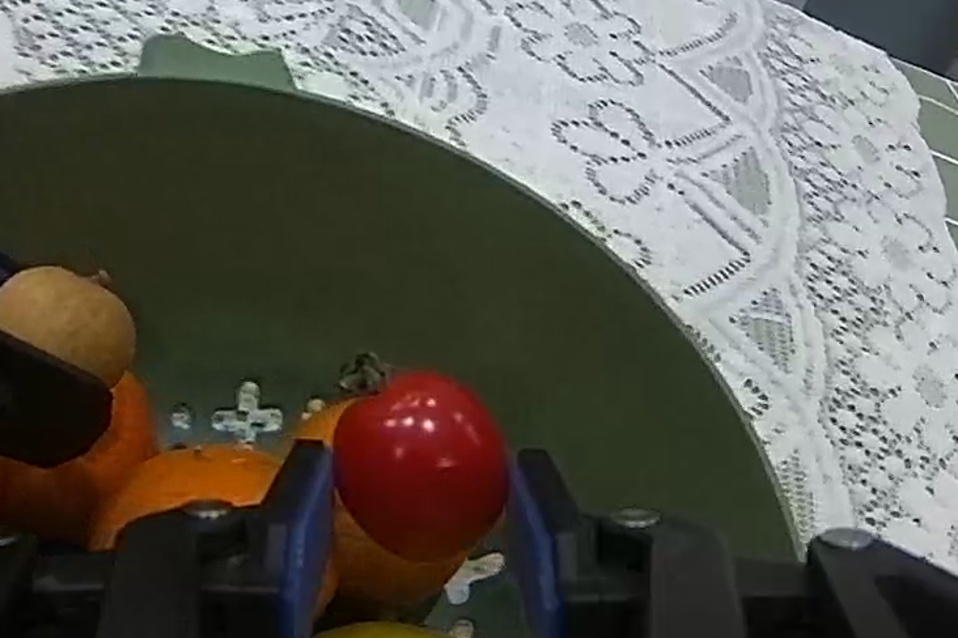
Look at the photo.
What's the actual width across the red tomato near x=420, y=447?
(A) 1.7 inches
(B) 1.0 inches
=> B
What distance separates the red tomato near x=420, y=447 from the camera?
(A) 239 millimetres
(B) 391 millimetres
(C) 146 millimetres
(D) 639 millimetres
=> C
